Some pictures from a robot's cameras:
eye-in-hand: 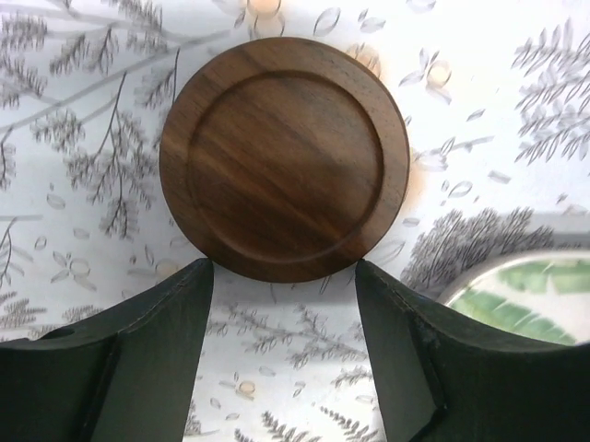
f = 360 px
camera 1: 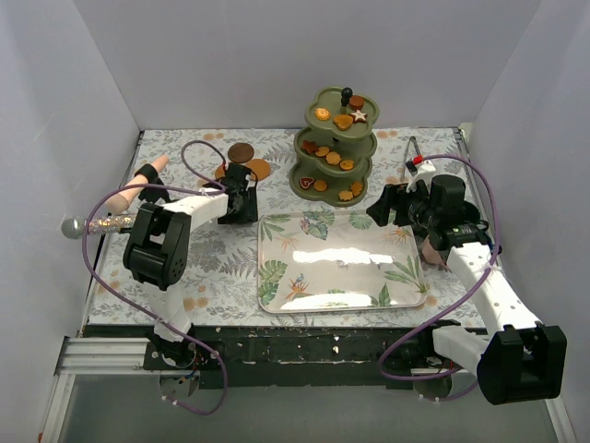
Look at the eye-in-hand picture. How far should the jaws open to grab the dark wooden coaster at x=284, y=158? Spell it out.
Nine centimetres
